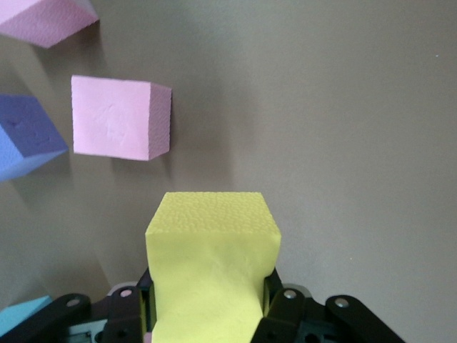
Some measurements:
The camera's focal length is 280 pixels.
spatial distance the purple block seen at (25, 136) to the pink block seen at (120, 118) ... 9.6 cm
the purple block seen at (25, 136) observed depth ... 23.9 cm
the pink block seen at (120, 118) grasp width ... 8.2 cm
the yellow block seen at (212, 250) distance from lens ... 12.5 cm
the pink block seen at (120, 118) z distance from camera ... 21.5 cm
